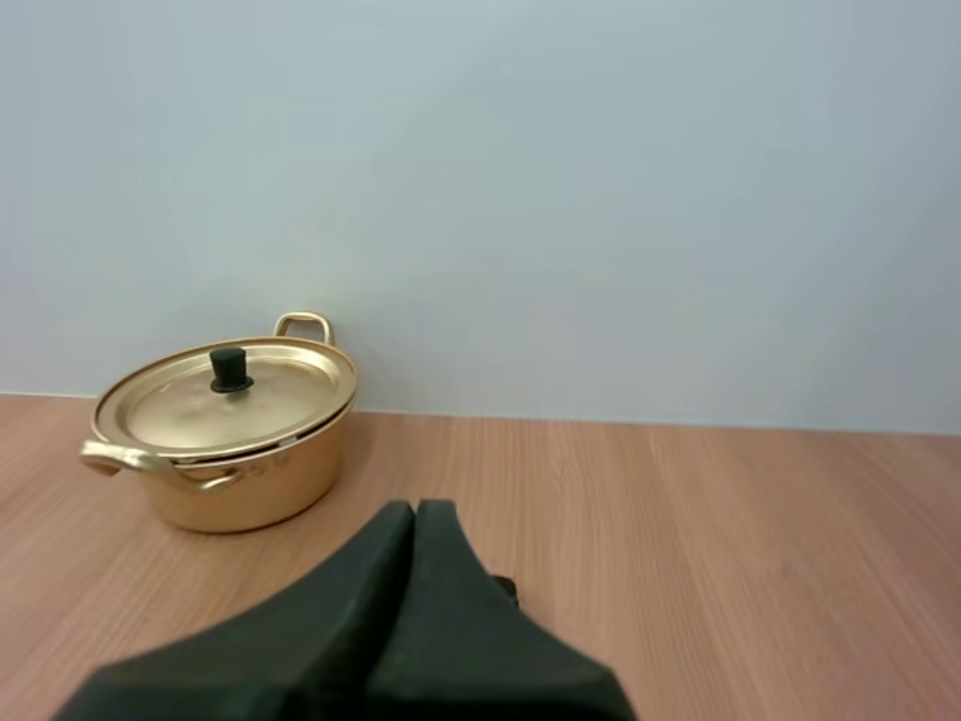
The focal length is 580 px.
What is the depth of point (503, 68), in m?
0.388
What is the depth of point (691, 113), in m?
0.391
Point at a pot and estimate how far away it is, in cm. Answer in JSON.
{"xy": [228, 428], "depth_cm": 34.9}
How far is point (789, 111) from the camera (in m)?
0.386
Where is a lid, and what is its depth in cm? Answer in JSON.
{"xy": [231, 397], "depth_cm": 38.0}
